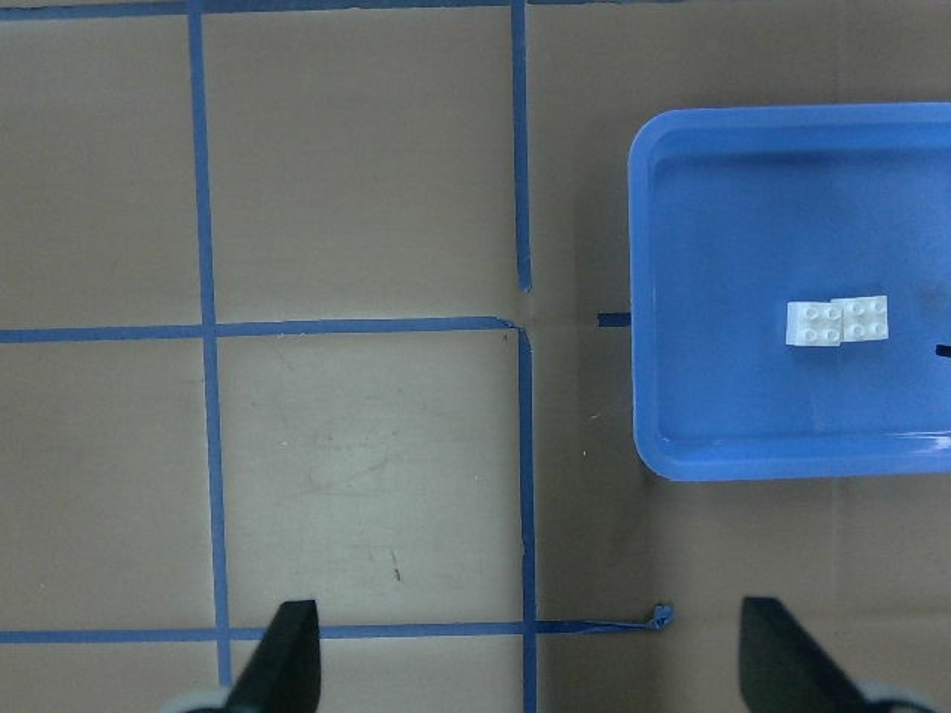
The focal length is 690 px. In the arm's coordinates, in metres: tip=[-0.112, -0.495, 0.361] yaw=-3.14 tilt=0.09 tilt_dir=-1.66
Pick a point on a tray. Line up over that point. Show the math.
Tray: pixel (743, 223)
Going straight down, the gripper lands at: (496, 424)
Error right in the picture ≈ 0.190 m
Error up in the picture ≈ 0.149 m
Picture right, in the arm's axes = (cos(yaw), sin(yaw)) = (cos(-3.14), sin(-3.14)) = (-1.000, -0.002)
Picture up, in the arm's axes = (-sin(yaw), cos(yaw)) = (0.002, -1.000)
Move = error right × picture right + error up × picture up = 0.190 × (-1.000, -0.002) + 0.149 × (0.002, -1.000) = (-0.190, -0.149) m
Goal = tip + move = (-0.112, -0.495) + (-0.190, -0.149) = (-0.302, -0.644) m
Length of the move = √((-0.190)² + (-0.149)²) = 0.241 m
Already lined up (within 0.02 m)? 0.241 ≥ 0.02, so no
